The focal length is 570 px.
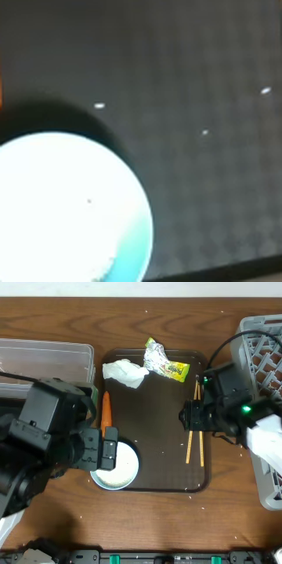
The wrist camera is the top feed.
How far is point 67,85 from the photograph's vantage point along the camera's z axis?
1.272ft

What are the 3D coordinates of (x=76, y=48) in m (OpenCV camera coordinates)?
(-0.045, -0.063, 0.392)

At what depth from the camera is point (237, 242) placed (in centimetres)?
40.6

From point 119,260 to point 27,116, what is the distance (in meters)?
0.11

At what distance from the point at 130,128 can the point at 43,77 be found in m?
0.07

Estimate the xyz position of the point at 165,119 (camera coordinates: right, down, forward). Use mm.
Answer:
(16, -14, 402)

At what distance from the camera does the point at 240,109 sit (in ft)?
1.37

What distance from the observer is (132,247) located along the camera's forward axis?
0.35 m

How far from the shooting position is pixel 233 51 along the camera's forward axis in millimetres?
419

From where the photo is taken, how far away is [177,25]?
412 millimetres

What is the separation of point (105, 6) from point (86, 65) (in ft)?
0.14

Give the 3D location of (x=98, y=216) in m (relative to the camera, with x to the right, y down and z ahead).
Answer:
(-0.029, 0.050, 0.374)

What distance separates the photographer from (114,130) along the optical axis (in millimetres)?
392

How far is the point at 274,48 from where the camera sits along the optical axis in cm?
42.7

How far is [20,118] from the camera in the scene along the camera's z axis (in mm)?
377
